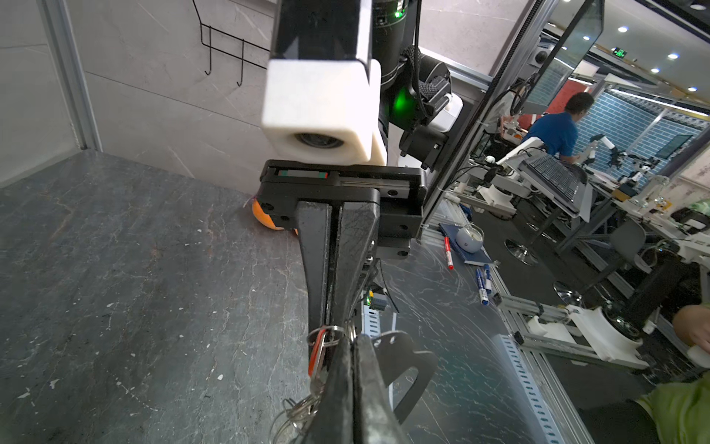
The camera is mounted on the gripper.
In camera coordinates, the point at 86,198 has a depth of 56 cm.
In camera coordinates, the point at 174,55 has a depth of 62 cm.
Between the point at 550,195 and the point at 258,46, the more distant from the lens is the point at 258,46.
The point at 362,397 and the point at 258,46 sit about 72 cm from each other.
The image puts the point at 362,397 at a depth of 7 cm.
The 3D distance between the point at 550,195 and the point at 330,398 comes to 62 cm.
